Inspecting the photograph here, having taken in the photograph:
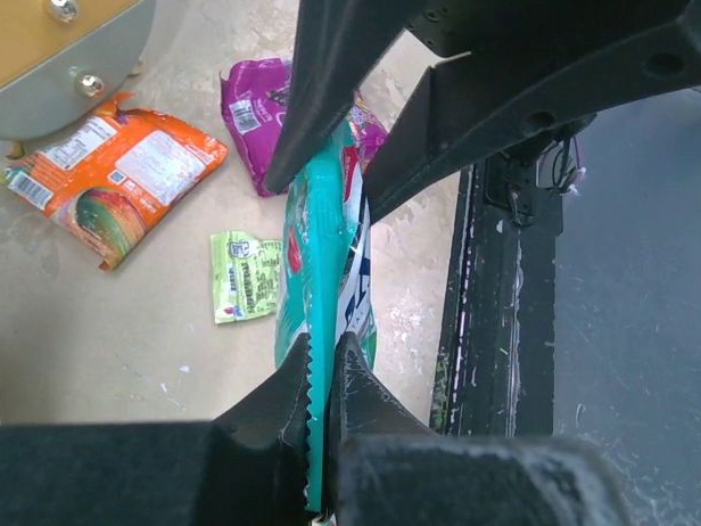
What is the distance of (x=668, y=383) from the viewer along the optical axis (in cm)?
50.3

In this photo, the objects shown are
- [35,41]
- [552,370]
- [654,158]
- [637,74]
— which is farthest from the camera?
[654,158]

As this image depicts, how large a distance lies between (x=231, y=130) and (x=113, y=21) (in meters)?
0.13

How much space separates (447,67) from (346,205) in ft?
0.21

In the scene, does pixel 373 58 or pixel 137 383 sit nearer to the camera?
pixel 373 58

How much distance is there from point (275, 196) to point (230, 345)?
166 millimetres

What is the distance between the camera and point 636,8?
0.319 ft

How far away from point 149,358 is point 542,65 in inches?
14.59

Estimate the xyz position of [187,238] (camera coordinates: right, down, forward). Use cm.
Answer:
(-15.9, -2.4, 43.1)

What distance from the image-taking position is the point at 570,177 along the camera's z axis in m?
0.60

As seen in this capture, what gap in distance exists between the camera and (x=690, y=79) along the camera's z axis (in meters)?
0.10

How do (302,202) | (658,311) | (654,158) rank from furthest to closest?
(654,158) → (658,311) → (302,202)

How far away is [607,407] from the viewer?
47.0 centimetres

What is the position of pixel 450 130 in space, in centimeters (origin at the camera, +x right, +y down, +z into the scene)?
(3.1, -4.2, 13.9)

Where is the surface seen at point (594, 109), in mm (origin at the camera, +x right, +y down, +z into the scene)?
(65, -41, 117)

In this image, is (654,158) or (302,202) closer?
(302,202)

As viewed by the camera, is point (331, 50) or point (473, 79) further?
point (473, 79)

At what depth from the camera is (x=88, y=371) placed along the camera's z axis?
363 mm

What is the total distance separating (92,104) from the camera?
0.43 m

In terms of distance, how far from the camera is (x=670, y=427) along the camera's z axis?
48.0 centimetres

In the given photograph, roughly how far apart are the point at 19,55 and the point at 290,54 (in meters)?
0.31

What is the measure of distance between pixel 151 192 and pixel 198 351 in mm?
154

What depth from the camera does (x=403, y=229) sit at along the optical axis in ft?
1.65
